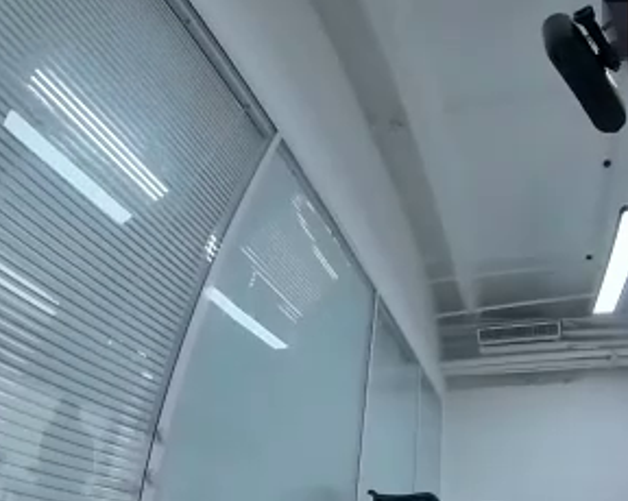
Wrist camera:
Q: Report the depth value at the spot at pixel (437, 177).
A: About 251.1 cm.
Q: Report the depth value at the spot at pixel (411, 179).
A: About 273.5 cm.
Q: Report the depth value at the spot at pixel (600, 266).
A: About 261.3 cm.
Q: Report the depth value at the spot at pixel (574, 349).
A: About 274.2 cm.
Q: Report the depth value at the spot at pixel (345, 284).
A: About 170.7 cm.
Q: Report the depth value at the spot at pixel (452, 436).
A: About 305.0 cm.
